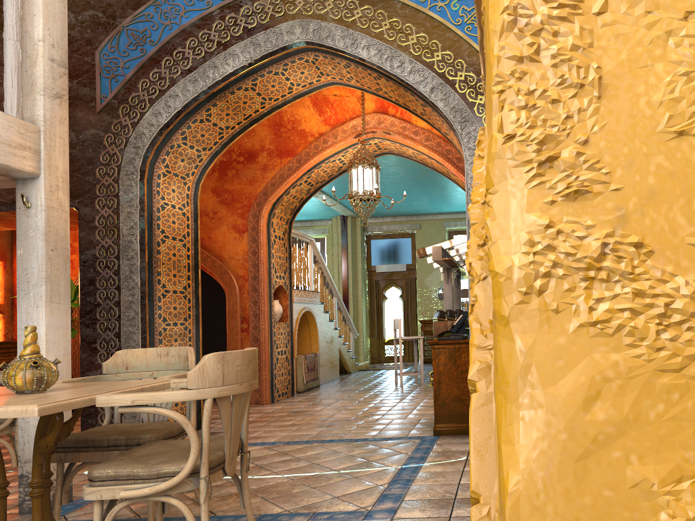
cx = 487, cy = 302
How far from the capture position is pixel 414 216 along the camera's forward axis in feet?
56.8

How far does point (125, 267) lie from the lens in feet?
20.7

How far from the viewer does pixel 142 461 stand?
2759 mm

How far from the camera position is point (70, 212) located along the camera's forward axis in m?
6.72

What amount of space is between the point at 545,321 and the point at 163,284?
7.37 meters

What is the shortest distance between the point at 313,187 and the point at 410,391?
411 centimetres

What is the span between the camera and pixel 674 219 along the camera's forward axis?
0.45 meters

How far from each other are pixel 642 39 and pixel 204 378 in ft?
8.95

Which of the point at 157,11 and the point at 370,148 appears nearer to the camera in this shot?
the point at 157,11

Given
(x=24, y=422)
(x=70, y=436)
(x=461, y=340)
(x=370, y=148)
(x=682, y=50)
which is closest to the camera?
(x=682, y=50)

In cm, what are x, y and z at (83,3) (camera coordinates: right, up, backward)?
(-461, 337, -652)

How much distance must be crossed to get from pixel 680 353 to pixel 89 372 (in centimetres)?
754

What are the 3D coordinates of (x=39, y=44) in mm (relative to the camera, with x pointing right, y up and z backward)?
(-3371, 1920, -4308)

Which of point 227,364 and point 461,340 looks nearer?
point 227,364

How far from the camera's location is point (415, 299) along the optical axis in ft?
57.3

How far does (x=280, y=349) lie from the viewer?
10100 millimetres

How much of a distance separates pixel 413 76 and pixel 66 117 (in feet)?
10.4

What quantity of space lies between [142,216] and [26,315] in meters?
2.45

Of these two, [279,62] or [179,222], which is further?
[179,222]

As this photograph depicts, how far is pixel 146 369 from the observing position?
4075 mm

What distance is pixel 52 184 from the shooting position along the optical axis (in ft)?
14.3

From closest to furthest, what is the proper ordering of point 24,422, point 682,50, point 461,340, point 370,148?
point 682,50 < point 24,422 < point 461,340 < point 370,148

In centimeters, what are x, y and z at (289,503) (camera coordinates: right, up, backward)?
(-140, -145, -416)
